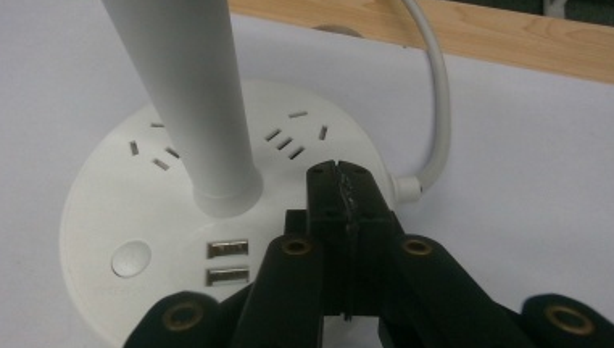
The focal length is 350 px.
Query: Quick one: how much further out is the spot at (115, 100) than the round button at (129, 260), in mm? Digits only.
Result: 80
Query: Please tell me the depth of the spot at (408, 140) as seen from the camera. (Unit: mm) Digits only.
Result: 174
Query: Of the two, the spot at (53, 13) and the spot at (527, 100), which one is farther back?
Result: spot at (53, 13)
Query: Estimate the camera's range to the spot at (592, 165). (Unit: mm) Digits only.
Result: 166
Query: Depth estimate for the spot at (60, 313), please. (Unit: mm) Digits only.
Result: 127
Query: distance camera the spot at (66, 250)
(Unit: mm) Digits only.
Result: 109
